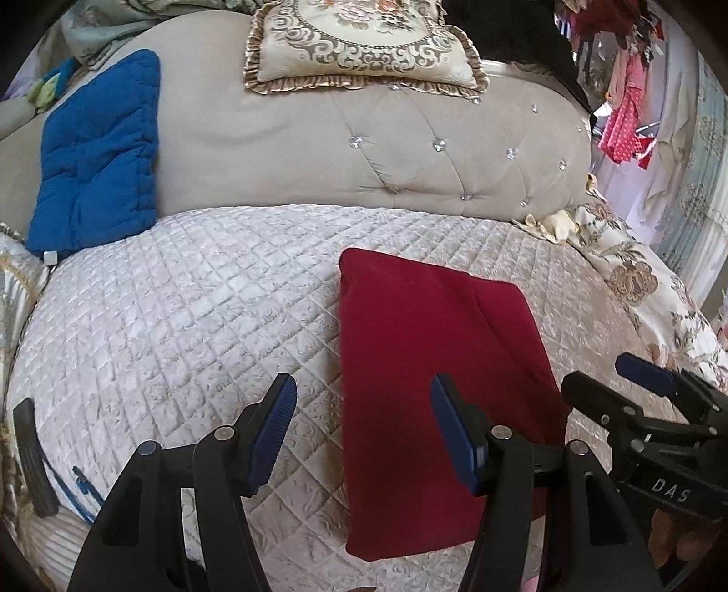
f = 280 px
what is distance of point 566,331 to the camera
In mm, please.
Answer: approximately 324 mm
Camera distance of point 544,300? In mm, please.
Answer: approximately 368 mm
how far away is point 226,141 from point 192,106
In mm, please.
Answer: approximately 126 mm
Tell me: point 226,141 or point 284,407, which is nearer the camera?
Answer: point 284,407
